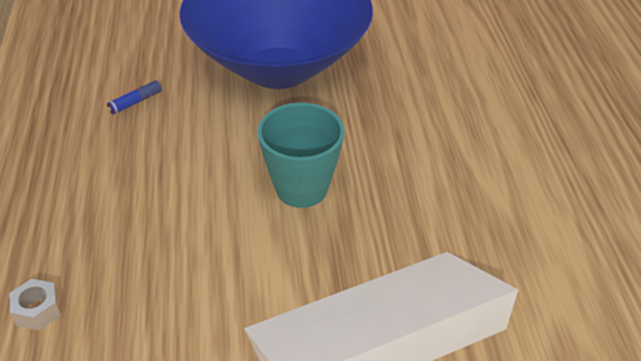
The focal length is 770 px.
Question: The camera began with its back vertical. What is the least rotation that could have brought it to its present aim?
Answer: About 45 degrees.

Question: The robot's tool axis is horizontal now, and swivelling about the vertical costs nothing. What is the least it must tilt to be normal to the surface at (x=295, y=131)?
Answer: About 10 degrees.

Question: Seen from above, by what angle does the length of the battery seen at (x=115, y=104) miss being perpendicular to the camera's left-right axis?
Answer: About 48 degrees.

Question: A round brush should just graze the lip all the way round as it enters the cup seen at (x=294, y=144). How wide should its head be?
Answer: About 2.0 inches.

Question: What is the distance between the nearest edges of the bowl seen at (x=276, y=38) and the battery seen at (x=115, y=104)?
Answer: About 1.8 inches.

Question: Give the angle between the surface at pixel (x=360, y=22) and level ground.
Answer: About 54 degrees.

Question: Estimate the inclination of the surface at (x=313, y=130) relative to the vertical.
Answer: About 10 degrees.

